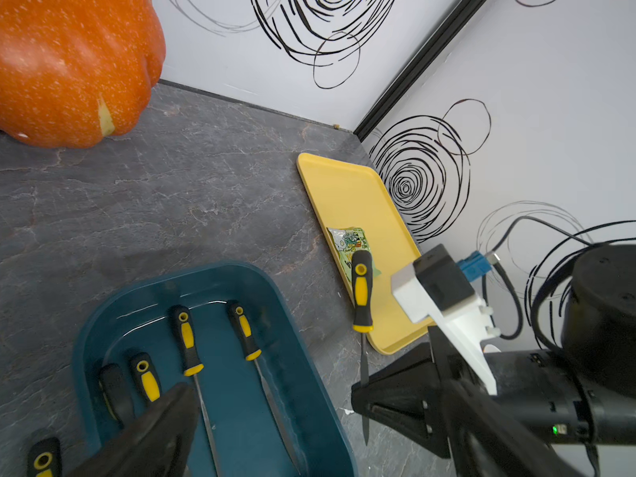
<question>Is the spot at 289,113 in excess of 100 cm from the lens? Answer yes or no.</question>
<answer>No.</answer>
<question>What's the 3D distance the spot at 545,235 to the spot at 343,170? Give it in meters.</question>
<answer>0.443</answer>
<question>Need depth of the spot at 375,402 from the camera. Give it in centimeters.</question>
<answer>22.1</answer>
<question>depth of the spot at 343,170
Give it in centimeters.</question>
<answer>61.1</answer>
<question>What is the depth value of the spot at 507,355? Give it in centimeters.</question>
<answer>20.0</answer>
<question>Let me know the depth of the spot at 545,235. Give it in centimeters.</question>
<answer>55.2</answer>
